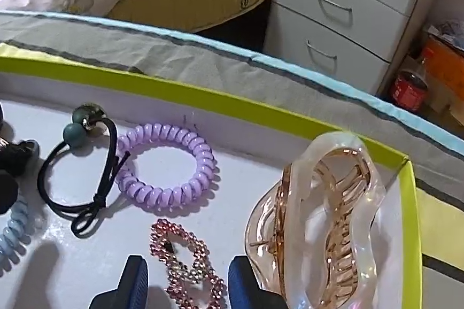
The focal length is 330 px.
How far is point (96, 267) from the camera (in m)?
0.14
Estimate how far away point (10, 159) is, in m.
0.15
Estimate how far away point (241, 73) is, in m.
0.22
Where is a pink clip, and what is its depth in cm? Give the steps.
Position in the image: (188, 269)
Edges: (170, 298), (217, 275)
Size in the image = sqrt((217 - 170)^2 + (298 - 275)^2) = 52 px
Physical size: about 2.2 cm
Distance from the camera = focal length * physical size / size in the image = 330 * 2.2 / 52 = 14.0 cm
